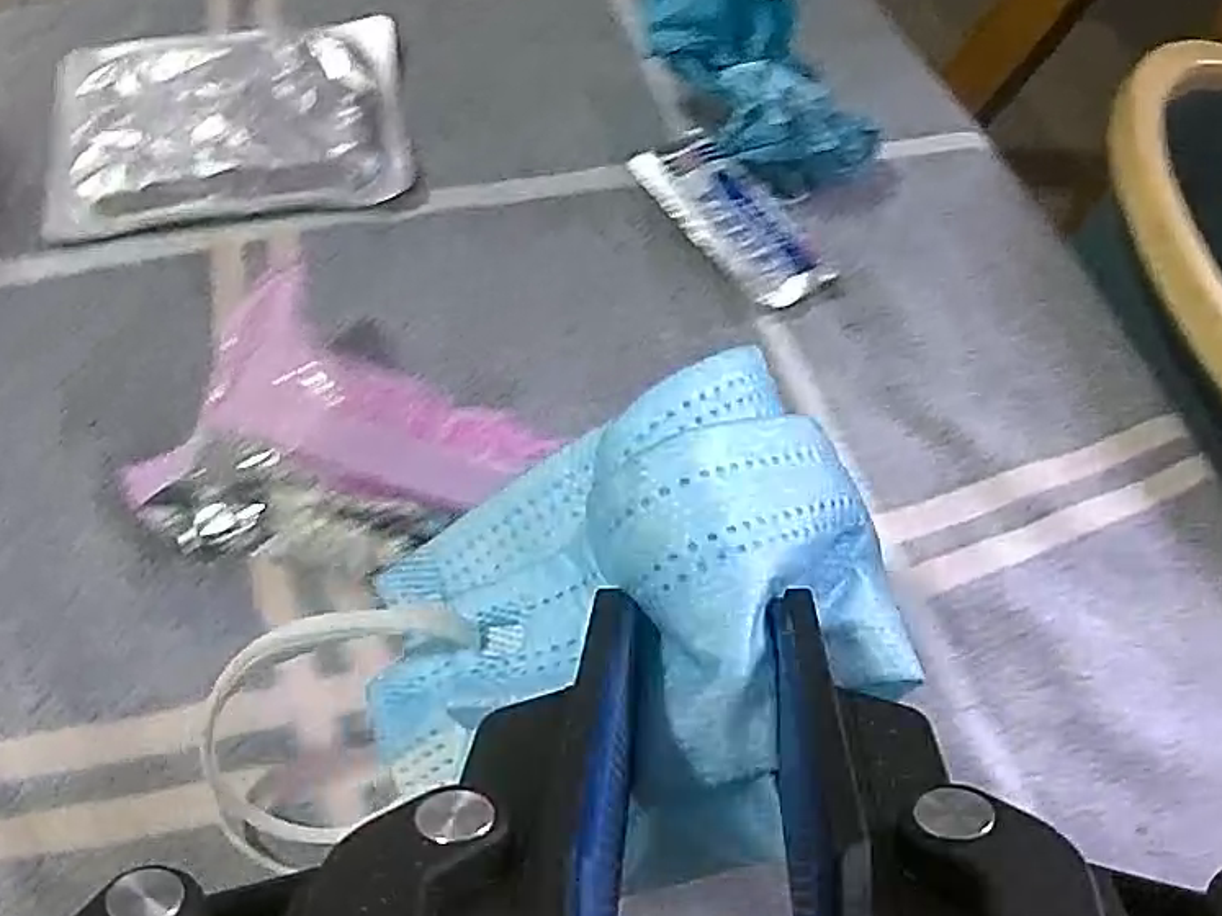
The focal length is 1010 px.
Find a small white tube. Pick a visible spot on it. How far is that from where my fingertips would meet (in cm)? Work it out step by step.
Where the fingertips would meet: pixel (704, 650), depth: about 13.1 cm
Small white tube: pixel (735, 224), depth: about 26.3 cm
Ahead = object depth - fingertip depth = 26.3 - 13.1 = 13.2 cm
Right of the fingertips: about 0.8 cm
Down from the fingertips: about -7.7 cm
Straight-line distance = sqrt(ahead^2 + right^2 + down^2) = sqrt(13.2^2 + 0.8^2 + (-7.7)^2) = 15.3 cm
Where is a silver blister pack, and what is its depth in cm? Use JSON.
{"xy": [228, 126], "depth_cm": 23.4}
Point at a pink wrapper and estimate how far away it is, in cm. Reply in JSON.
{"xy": [342, 413], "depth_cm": 17.9}
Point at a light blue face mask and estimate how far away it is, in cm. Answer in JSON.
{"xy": [718, 511], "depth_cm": 11.6}
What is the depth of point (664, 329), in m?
0.25
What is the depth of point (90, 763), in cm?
15.3
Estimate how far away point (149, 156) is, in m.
0.22
